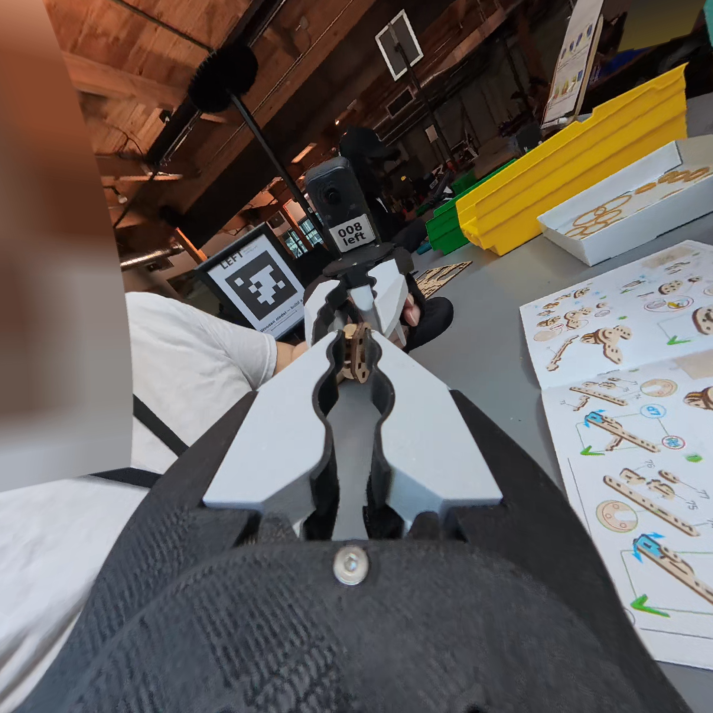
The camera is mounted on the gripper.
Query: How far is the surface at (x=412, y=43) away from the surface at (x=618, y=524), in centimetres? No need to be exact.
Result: 306 centimetres
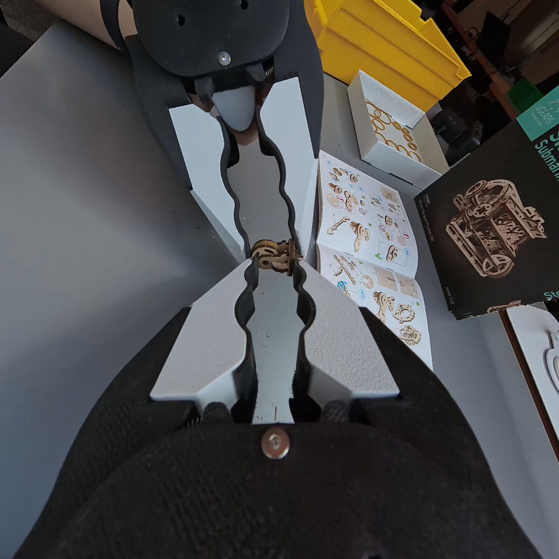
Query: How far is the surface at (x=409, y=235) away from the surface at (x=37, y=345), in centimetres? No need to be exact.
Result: 36 centimetres
